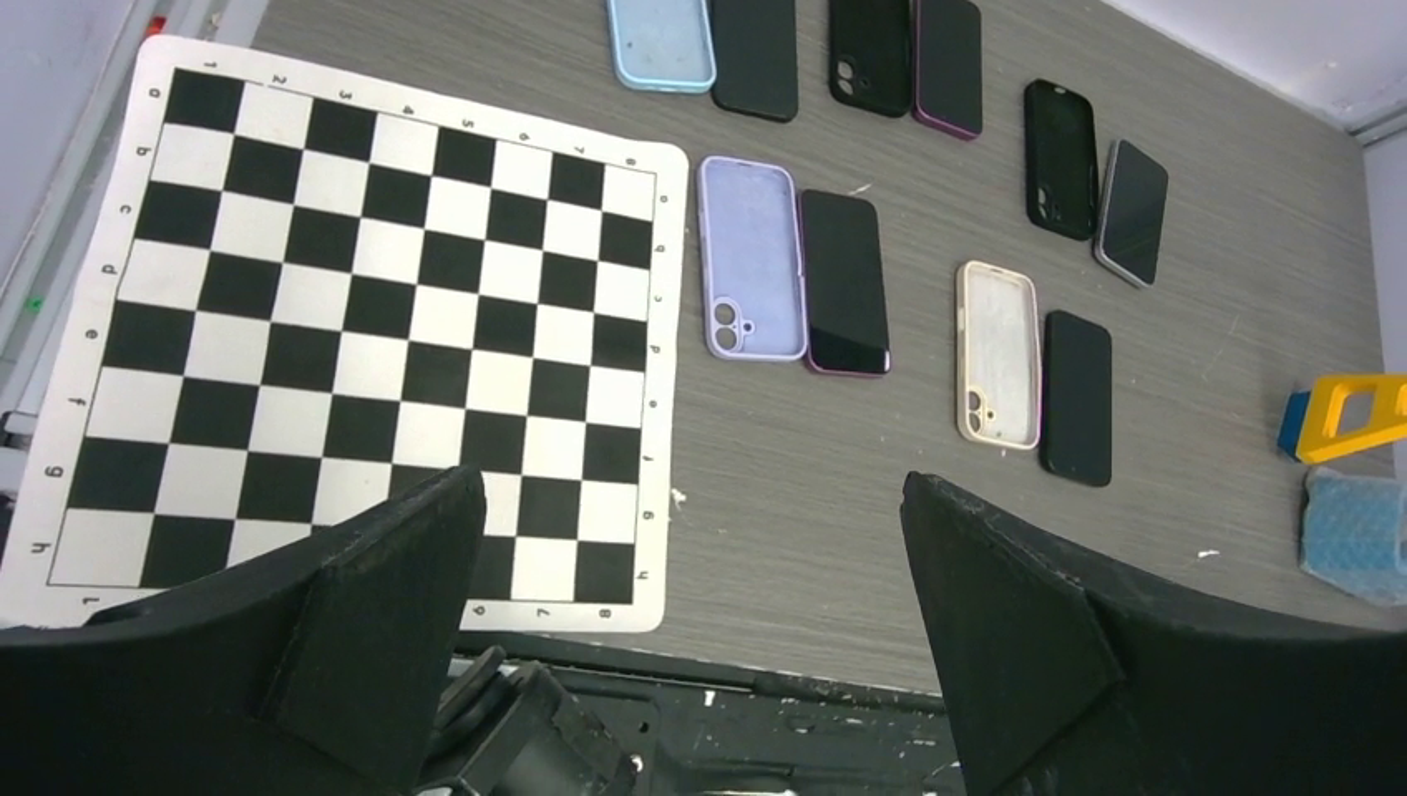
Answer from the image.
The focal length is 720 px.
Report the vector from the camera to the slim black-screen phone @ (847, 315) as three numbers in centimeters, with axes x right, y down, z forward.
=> (10.8, -6.3, 53.9)
